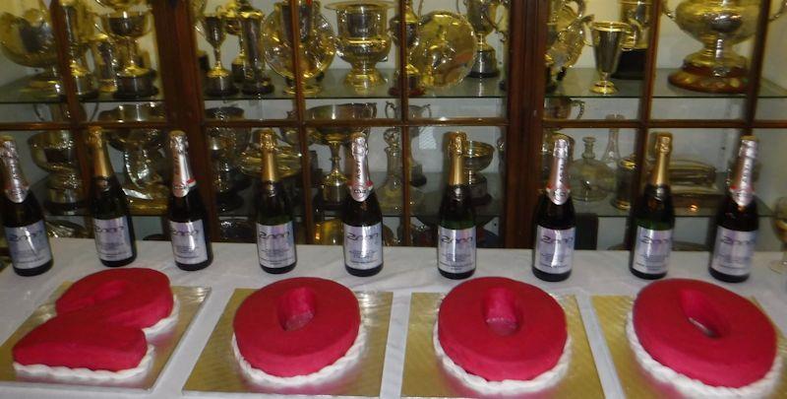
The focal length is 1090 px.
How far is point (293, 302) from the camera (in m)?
2.222
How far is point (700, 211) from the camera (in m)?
2.913
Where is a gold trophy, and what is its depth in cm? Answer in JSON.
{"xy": [141, 156], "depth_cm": 302.7}
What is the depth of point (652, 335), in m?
2.079
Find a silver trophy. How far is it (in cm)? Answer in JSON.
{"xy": [227, 157], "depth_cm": 295.7}
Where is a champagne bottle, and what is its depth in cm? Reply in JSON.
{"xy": [555, 221], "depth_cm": 231.9}
